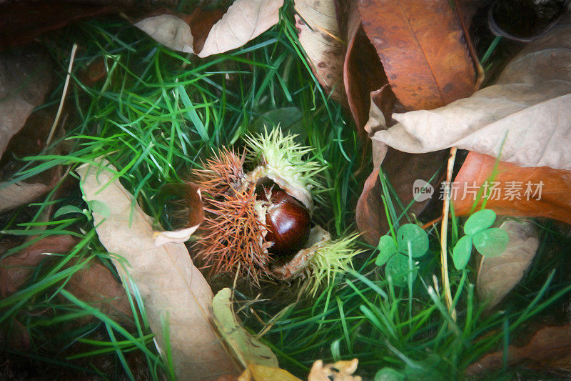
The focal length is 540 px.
Prompt: If you measured straight from the twig at (445, 235) to the shiny brown chestnut at (285, 221) with a ruler, what would you get?
Response: 0.064 m

Prompt: Camera-to-dry brown leaf at (158, 278) range?
Response: 0.212 m

Prompt: What distance is the open chestnut husk at (265, 216) from the camera at?
Response: 0.216 m

Prompt: What's the z-distance of the twig at (445, 235) from the camera?
Response: 0.213 m

Prompt: Are the camera and the shiny brown chestnut at (285, 221) less than 0.49 m apart? (Y/N)
Response: Y

Prompt: Please determine how far apart the dry brown leaf at (158, 278) and the open chestnut husk at (265, 216) are.
Response: 0.049 m

